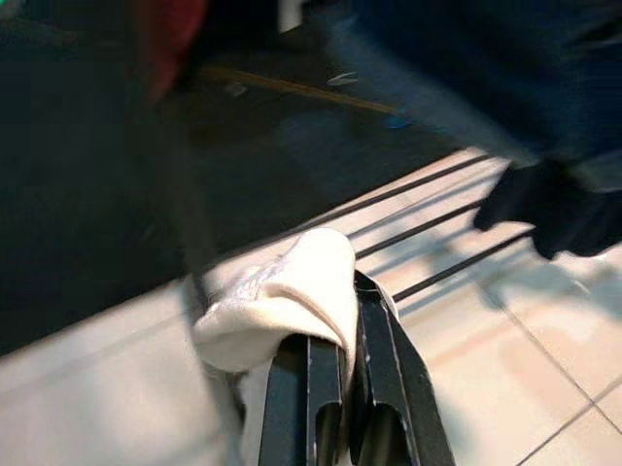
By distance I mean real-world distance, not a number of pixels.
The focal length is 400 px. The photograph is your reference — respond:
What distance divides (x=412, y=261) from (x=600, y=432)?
1.550 feet

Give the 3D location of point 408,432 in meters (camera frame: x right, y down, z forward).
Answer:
(0.015, 0.032, 0.064)

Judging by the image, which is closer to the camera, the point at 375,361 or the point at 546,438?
the point at 375,361

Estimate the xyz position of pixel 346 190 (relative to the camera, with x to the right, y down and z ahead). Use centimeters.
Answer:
(8.4, -11.0, 101.9)

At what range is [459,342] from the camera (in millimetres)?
837

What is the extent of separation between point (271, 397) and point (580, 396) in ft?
3.067

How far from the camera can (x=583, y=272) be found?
0.931 metres

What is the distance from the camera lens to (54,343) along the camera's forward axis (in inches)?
32.00

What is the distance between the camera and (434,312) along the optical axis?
87.0 centimetres

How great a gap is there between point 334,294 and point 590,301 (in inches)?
40.64

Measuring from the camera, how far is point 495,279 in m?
0.916

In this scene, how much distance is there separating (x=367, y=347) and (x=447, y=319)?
2.800 ft

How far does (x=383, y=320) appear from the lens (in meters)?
0.079

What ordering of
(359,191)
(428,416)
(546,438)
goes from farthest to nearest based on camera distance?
1. (359,191)
2. (546,438)
3. (428,416)

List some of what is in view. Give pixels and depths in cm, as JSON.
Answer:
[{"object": "white cloth", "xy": [288, 296], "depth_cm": 7.6}]

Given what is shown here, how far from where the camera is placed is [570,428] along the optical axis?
74.5cm

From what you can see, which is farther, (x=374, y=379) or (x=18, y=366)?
(x=18, y=366)

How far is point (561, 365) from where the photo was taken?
31.70 inches
